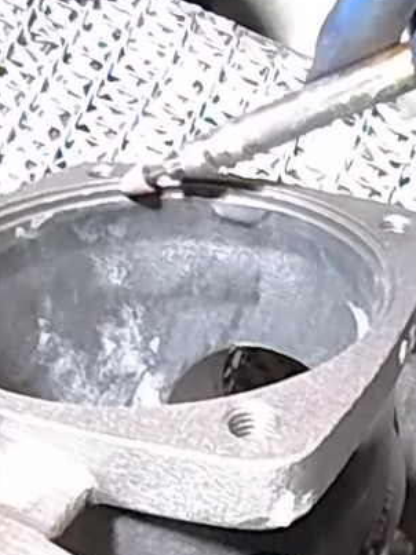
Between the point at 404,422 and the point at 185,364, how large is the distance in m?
0.089

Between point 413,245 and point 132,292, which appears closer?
point 413,245

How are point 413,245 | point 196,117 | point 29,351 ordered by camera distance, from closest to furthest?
point 413,245, point 29,351, point 196,117

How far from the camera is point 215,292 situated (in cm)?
31.5

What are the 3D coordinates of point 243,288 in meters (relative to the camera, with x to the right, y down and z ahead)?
(0.013, 0.004, 0.311)

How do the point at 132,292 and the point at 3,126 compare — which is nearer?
the point at 132,292

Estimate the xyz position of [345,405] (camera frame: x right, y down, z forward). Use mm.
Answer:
(30, 28, 178)

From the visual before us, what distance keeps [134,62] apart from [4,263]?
0.229 meters

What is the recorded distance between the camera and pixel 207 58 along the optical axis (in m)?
0.471

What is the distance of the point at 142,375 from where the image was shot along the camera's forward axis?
335 millimetres

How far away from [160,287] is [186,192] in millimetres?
40

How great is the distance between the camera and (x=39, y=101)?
18.55 inches

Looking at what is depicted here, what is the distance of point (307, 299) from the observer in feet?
0.982

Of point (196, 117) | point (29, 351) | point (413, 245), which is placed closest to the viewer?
point (413, 245)

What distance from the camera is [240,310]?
315 mm

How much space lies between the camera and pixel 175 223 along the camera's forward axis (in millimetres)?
308

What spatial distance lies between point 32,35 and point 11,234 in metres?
0.241

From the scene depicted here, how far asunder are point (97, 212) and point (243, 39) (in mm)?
216

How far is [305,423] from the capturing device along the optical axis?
17.2 centimetres

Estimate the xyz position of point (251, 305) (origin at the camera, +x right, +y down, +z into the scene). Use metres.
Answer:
(0.017, 0.010, 0.313)

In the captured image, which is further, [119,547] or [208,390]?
[208,390]

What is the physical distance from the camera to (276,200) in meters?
0.292

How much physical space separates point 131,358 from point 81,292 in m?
0.037
